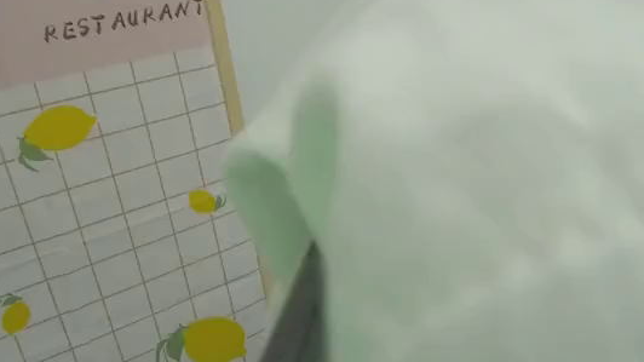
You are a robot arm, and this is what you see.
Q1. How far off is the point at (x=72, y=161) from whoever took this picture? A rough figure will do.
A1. 70 cm

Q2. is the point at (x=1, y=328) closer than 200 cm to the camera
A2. yes

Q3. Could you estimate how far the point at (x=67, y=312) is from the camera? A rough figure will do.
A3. 77 cm

